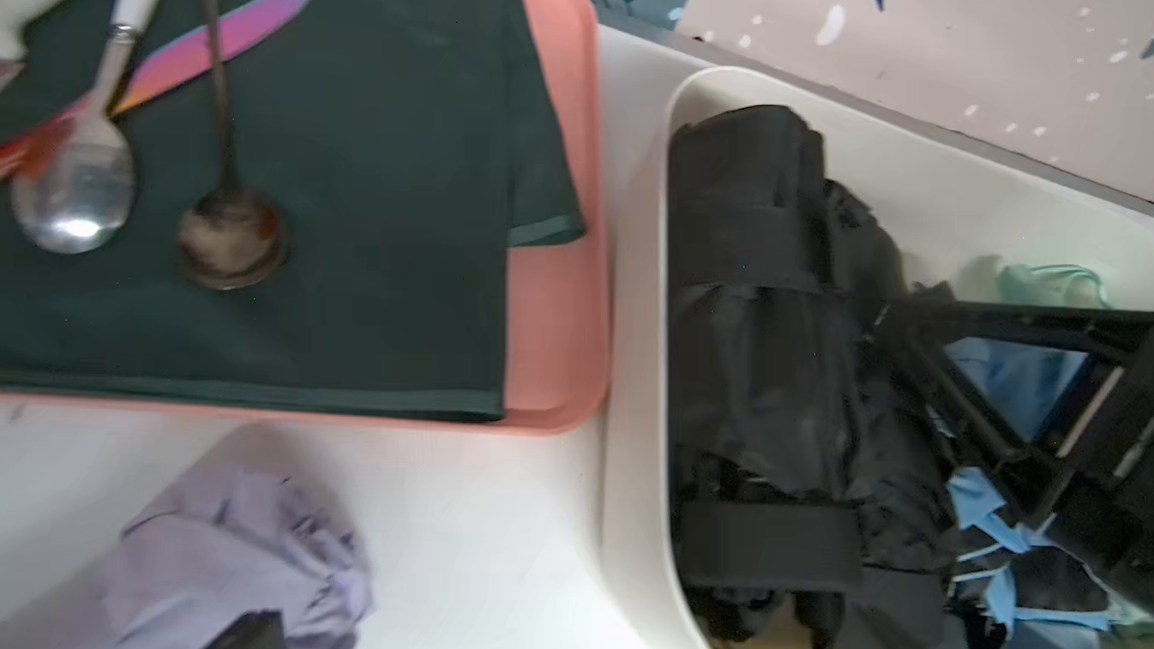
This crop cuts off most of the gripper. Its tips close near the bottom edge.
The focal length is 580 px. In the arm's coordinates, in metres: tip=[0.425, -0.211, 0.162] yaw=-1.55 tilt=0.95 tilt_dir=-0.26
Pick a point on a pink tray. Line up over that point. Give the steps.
Pink tray: pixel (552, 352)
Going straight down, the gripper lands at: (426, 608)
Error right in the picture ≈ 0.049 m
Error up in the picture ≈ 0.102 m
Picture right, in the arm's axes = (cos(yaw), sin(yaw)) = (cos(-1.55), sin(-1.55)) = (0.021, -1.000)
Picture up, in the arm's axes = (-sin(yaw), cos(yaw)) = (1.000, 0.021)
Move = error right · picture right + error up · picture up = 0.049 · (0.021, -1.000) + 0.102 · (1.000, 0.021) = (0.103, -0.047) m
Target = tip + move = (0.425, -0.211) + (0.103, -0.047) = (0.528, -0.258) m
Distance to move = √(0.103² + (-0.047)²) = 0.113 m
Lined up before the move (within 0.02 m)? 0.113 ≥ 0.02, so no
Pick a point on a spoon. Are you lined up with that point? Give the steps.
Spoon: pixel (72, 188)
Going straight down, the gripper lands at: (426, 608)
Error right in the picture ≈ -0.149 m
Error up in the picture ≈ 0.139 m
Picture right, in the arm's axes = (cos(yaw), sin(yaw)) = (cos(-1.55), sin(-1.55)) = (0.021, -1.000)
Picture up, in the arm's axes = (-sin(yaw), cos(yaw)) = (1.000, 0.021)
Move = error right · picture right + error up · picture up = -0.149 · (0.021, -1.000) + 0.139 · (1.000, 0.021) = (0.136, 0.152) m
Target = tip + move = (0.425, -0.211) + (0.136, 0.152) = (0.561, -0.059) m
Distance to move = √(0.136² + 0.152²) = 0.204 m
Lined up (within 0.02 m)? 0.204 ≥ 0.02, so no
